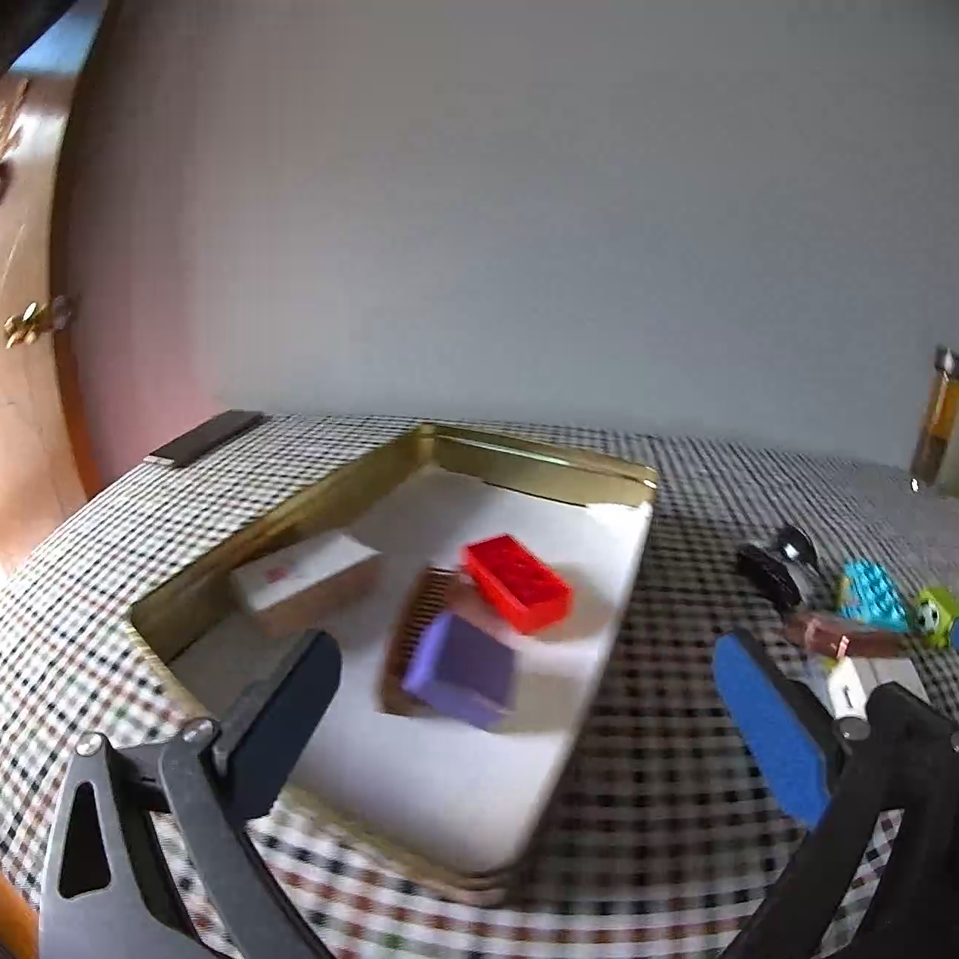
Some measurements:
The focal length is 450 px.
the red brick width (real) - 38 mm
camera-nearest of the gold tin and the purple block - The purple block
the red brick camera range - 231 mm
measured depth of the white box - 204 mm
